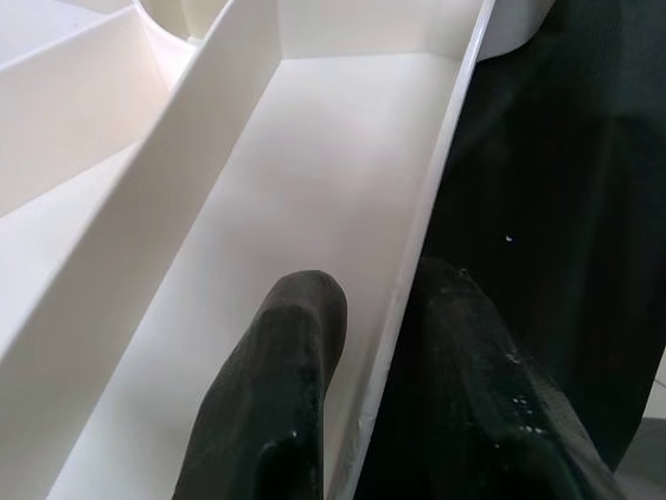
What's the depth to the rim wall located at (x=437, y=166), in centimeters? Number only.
9.2
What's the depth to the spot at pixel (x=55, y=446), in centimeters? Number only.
10.5
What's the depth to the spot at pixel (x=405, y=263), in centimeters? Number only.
8.2
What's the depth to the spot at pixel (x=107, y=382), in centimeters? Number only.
11.9
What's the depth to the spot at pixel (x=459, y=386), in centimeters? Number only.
6.3
